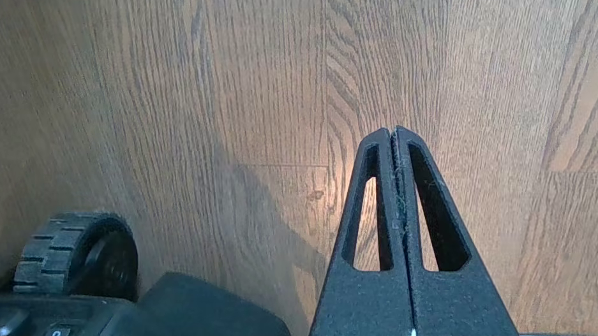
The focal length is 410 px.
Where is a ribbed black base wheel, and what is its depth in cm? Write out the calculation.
Pixel: (80, 255)
Edges: (23, 250), (137, 257)
Span in the image = sqrt((137 - 23)^2 + (257 - 250)^2) = 114 px
Real span ≈ 12.3 cm
Depth = focal length * real span / span in the image = 410 * 12.3 / 114 = 44.2 cm
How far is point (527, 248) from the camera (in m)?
0.522
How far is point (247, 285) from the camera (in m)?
0.566
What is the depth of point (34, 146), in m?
0.490
